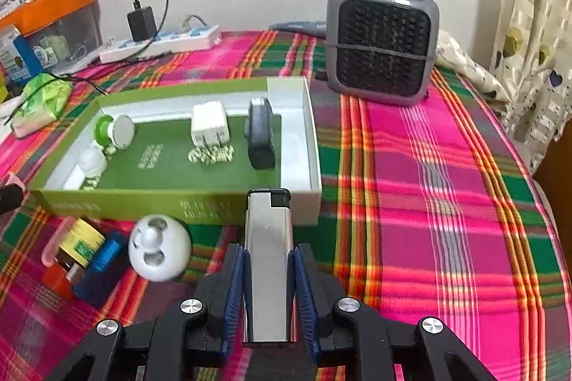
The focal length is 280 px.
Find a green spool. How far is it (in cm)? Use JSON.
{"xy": [112, 133], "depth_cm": 23.3}
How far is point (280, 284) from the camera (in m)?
0.112
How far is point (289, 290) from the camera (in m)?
0.111
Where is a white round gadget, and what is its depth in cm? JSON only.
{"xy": [159, 248], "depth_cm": 15.5}
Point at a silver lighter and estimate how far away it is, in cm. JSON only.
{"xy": [268, 241], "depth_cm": 12.5}
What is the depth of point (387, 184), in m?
0.201
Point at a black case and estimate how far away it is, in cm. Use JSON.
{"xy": [261, 133], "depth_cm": 20.7}
